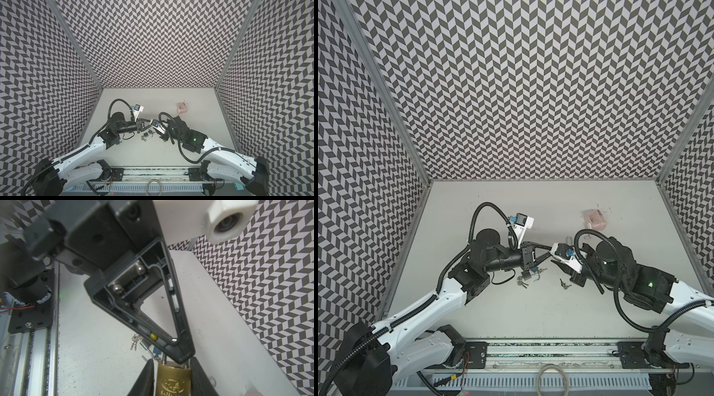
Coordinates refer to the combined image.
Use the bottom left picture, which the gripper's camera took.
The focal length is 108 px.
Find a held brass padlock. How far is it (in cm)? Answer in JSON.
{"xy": [173, 384], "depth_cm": 7.0}
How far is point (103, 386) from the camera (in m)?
0.253
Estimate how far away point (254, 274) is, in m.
0.502
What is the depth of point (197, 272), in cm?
64.2
